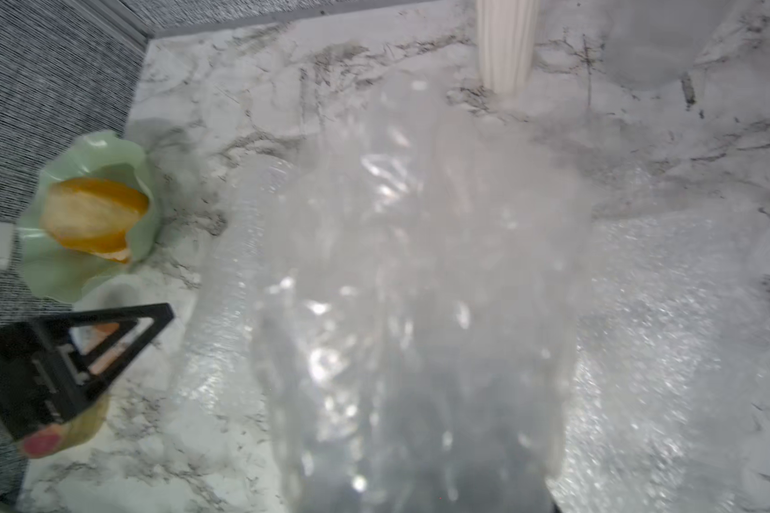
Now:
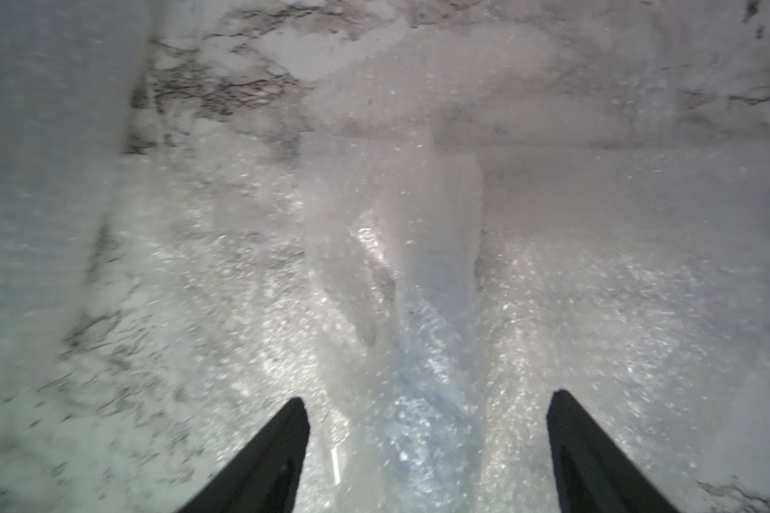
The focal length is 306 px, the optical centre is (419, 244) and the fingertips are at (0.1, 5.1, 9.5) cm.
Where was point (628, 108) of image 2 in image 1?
[616, 180]
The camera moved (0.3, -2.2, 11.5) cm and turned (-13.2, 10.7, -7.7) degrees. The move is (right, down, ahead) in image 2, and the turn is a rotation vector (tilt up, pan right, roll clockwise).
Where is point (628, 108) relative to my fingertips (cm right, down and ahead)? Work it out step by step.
Same point in image 1: (616, 180)
Lens distortion: small
With the camera's turn undone = (616, 180) rotated by (13.2, -10.7, 7.7) degrees = (563, 135)
Disparity in x = 563 - 628 = -65 px
Pixels from centre = 563 - 419 = 144 px
Depth = (focal length * move right - pixels from centre * move ahead) / disparity = (306 * 0.3 - 144 * 11.5) / (-65) = (91.8 - 1656) / (-65) = -1564.2 / (-65) = 24.1 cm
Right of the camera ~ 16.5 cm
Down from the camera ~ -10.0 cm
From the fingertips = (right, down, depth) - fingertips = (16.5, -10.0, 24.1) - (0.1, 5.1, 9.5) = (16.4, -15.1, 14.6) cm
If I closed now, would that point be between the fingertips? no
